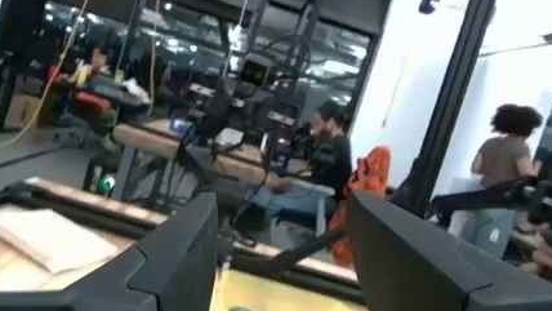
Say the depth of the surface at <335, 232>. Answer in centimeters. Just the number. 79.8
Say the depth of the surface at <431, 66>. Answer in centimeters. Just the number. 458.4
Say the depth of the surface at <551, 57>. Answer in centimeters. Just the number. 400.7
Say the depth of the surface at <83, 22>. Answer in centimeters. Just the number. 429.4
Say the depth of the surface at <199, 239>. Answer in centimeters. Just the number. 7.9
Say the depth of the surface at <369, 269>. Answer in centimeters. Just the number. 9.3
